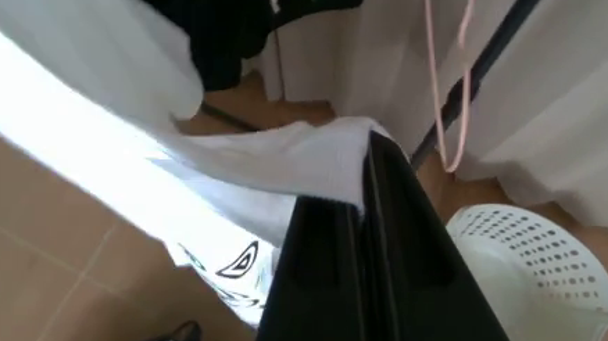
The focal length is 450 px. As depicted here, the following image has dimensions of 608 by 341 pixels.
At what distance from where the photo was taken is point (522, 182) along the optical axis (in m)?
1.283

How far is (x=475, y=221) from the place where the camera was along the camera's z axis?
1173mm

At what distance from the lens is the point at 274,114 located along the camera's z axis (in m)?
1.500

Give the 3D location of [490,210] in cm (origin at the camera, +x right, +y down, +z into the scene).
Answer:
(46.5, 9.7, 110.6)

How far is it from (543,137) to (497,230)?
299 mm

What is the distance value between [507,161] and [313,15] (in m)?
0.683

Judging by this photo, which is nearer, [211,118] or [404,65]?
[404,65]

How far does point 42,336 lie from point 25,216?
0.356 meters

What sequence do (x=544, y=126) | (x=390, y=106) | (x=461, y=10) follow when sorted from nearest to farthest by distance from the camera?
(x=461, y=10), (x=544, y=126), (x=390, y=106)

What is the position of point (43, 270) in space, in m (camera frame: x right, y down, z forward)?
(-0.754, 0.291, 1.333)

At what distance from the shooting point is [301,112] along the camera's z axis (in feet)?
4.881

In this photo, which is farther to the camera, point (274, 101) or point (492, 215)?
point (274, 101)

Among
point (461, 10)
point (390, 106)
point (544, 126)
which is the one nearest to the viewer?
point (461, 10)

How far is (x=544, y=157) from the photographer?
1146 millimetres

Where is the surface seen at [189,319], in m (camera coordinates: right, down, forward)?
(-0.329, 0.429, 1.319)

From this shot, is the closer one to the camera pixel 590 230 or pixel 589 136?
pixel 589 136

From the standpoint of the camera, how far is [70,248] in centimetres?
135.8

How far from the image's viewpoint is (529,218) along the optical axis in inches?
43.37

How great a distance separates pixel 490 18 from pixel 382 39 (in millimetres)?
262

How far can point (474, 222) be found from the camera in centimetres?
118.9

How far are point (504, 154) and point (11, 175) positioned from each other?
4.811 ft

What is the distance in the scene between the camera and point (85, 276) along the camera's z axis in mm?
1336

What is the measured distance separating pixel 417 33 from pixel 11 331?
132.4 centimetres
